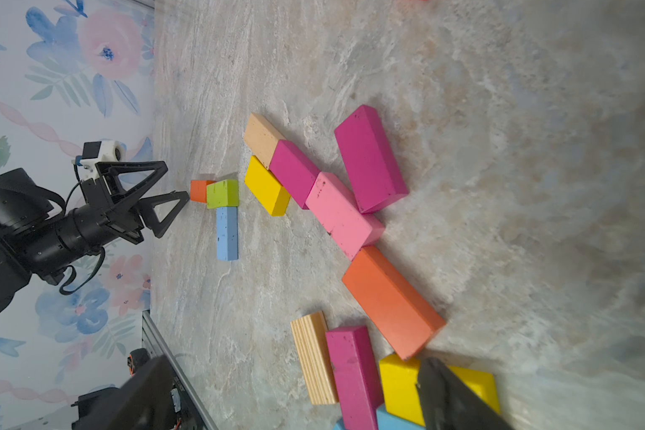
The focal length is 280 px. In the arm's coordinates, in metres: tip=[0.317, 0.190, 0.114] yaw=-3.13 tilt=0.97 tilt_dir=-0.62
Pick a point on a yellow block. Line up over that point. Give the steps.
Yellow block: at (397, 384)
Where the gripper would land: (427, 318)
Error right in the picture ≈ -0.018 m
Error up in the picture ≈ -0.040 m
Picture right, in the arm's axes = (cos(yaw), sin(yaw)) = (cos(-3.13), sin(-3.13)) = (-1.000, -0.012)
Picture up, in the arm's axes = (-sin(yaw), cos(yaw)) = (0.012, -1.000)
Move = error right · picture right + error up · picture up = -0.018 · (-1.000, -0.012) + (-0.040) · (0.012, -1.000) = (0.018, 0.040) m
Goal = tip + move = (0.317, 0.190) + (0.018, 0.040) = (0.335, 0.230) m
Length of the move = √(0.018² + 0.040²) = 0.044 m
Lined up to begin with (within 0.02 m)? 0.044 ≥ 0.02, so no
